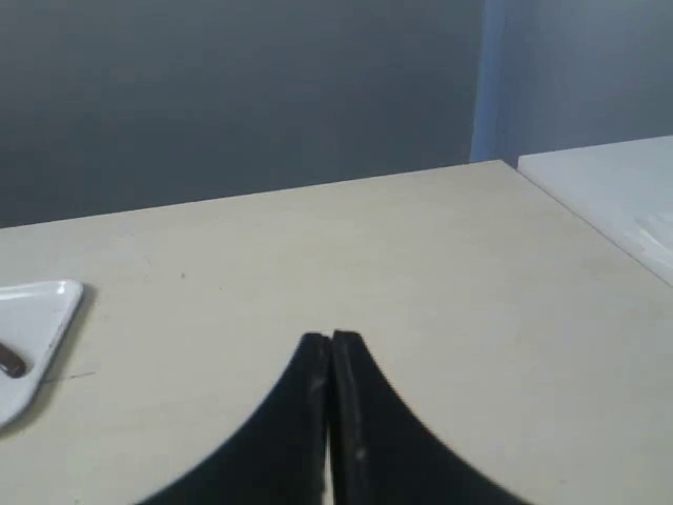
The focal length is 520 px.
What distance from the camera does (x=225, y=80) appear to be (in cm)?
81.9

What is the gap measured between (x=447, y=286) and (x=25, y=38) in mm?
670

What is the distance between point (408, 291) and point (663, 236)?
266 millimetres

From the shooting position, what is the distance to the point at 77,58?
756 mm

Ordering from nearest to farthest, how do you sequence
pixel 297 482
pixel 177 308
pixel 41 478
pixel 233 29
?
pixel 297 482 < pixel 41 478 < pixel 177 308 < pixel 233 29

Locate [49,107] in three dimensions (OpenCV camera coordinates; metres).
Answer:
(-0.425, -0.184, 0.781)

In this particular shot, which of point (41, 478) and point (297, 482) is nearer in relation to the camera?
point (297, 482)

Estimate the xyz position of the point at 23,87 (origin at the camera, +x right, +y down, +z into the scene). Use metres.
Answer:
(-0.453, -0.208, 0.760)

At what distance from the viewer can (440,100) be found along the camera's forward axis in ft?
3.08

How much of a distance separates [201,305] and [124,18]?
0.48 metres

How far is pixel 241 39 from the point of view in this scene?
79.5cm

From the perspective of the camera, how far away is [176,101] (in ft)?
2.68

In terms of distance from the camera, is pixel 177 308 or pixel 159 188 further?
pixel 159 188

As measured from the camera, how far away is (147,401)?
395mm

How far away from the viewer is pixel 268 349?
0.43 m

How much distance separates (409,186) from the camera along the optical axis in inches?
26.82

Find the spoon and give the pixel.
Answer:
(12, 361)

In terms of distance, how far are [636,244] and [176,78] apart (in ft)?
2.16
